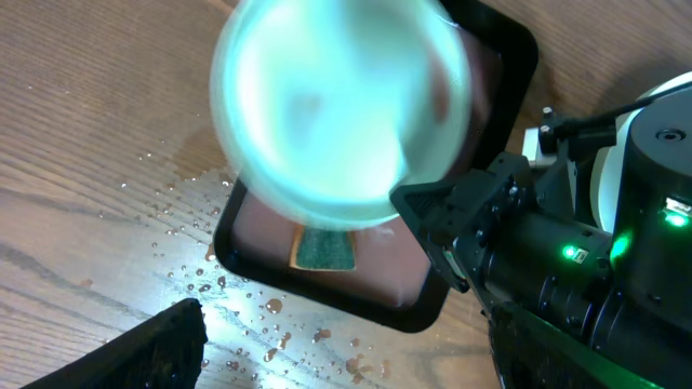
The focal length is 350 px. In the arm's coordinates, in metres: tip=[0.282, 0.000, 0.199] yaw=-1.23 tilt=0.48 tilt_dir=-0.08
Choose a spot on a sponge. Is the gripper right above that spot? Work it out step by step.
Sponge: at (323, 249)
Spot straight below the gripper: (297, 229)
Offset right in the image ≈ 0.021 m
Offset up in the image ≈ -0.014 m
Image right, in the arm's axes = (cos(yaw), sin(yaw)) = (cos(-1.23), sin(-1.23)) = (0.334, -0.942)
Image up, in the arm's axes = (-sin(yaw), cos(yaw)) = (0.942, 0.334)
Move = offset right × image right + offset up × image up = 0.021 × (0.334, -0.942) + (-0.014) × (0.942, 0.334) = (-0.006, -0.024) m
Goal = tip + move = (0.282, 0.000) + (-0.006, -0.024) = (0.276, -0.024) m
Distance to move = √((-0.006)² + (-0.024)²) = 0.025 m
Lined up (within 0.02 m)? 0.025 ≥ 0.02, so no
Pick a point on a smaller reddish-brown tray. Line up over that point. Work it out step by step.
Smaller reddish-brown tray: at (377, 265)
Spot straight below the gripper: (297, 229)
Offset right in the image ≈ 0.070 m
Offset up in the image ≈ -0.032 m
Image right, in the arm's axes = (cos(yaw), sin(yaw)) = (cos(-1.23), sin(-1.23)) = (0.334, -0.942)
Image up, in the arm's axes = (-sin(yaw), cos(yaw)) = (0.942, 0.334)
Move = offset right × image right + offset up × image up = 0.070 × (0.334, -0.942) + (-0.032) × (0.942, 0.334) = (-0.007, -0.077) m
Goal = tip + move = (0.282, 0.000) + (-0.007, -0.077) = (0.275, -0.077) m
Distance to move = √((-0.007)² + (-0.077)²) = 0.077 m
Lined up already (within 0.02 m)? 0.077 ≥ 0.02, so no
